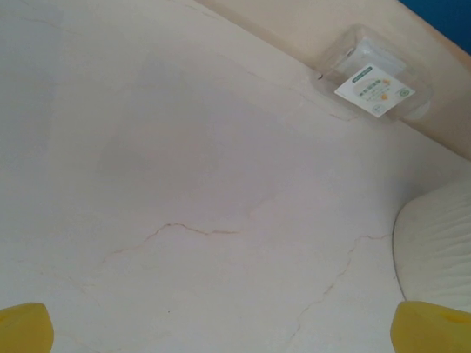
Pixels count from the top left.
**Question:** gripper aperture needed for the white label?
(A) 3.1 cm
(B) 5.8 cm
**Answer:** (B) 5.8 cm

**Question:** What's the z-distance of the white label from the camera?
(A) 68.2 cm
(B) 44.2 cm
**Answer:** (B) 44.2 cm

